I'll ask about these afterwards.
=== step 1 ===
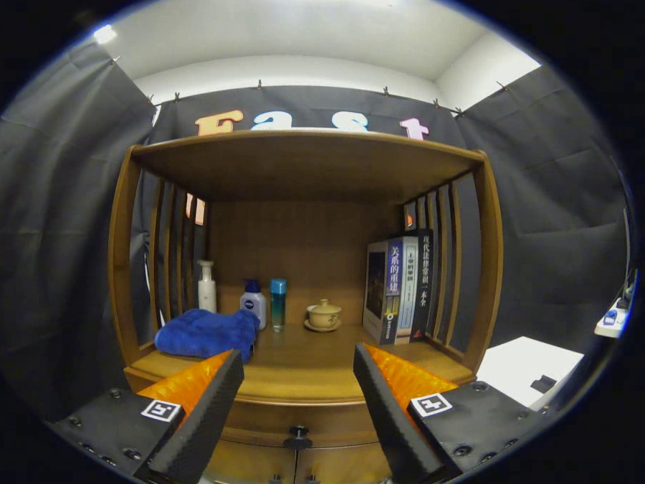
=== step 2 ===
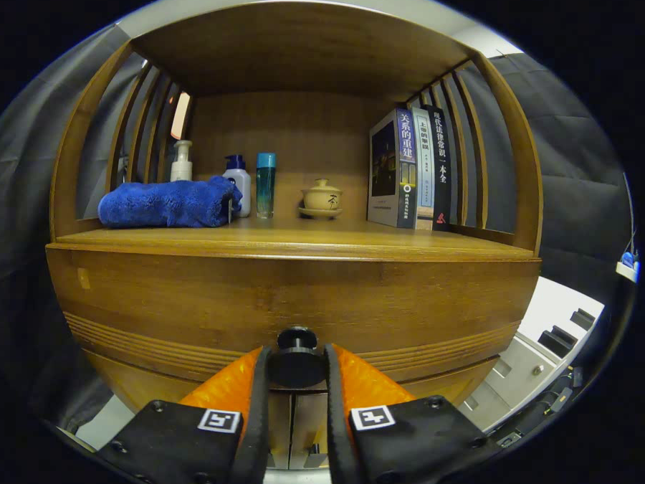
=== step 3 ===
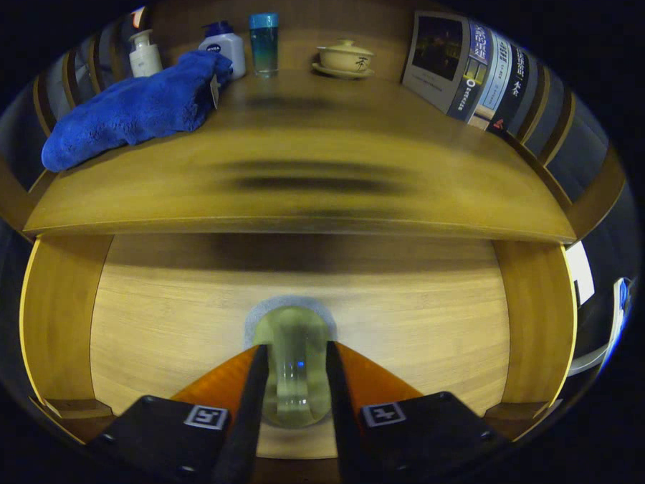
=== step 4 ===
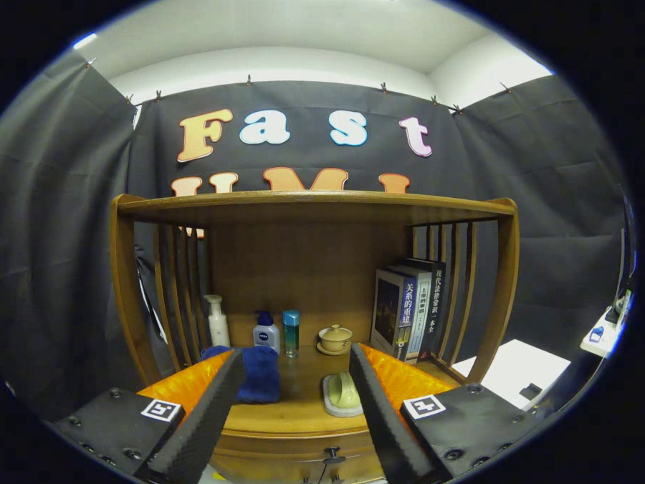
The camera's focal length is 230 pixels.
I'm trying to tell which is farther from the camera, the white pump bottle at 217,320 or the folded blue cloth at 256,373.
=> The white pump bottle.
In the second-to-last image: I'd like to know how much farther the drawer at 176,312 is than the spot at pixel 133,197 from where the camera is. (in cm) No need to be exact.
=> About 8 centimeters.
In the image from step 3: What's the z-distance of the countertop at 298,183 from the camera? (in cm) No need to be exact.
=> About 11 centimeters.
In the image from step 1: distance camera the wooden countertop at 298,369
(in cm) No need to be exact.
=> About 32 centimeters.
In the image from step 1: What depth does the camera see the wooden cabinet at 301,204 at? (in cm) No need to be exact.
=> About 62 centimeters.
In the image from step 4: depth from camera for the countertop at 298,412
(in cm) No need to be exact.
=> About 30 centimeters.
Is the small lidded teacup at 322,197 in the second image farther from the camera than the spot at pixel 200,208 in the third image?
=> Yes.
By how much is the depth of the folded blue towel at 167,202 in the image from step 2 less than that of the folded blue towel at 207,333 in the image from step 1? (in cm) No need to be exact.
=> 12 centimeters.
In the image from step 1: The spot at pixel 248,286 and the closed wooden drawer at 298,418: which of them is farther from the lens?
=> The spot at pixel 248,286.
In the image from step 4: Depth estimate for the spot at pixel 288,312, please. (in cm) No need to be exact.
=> About 50 centimeters.
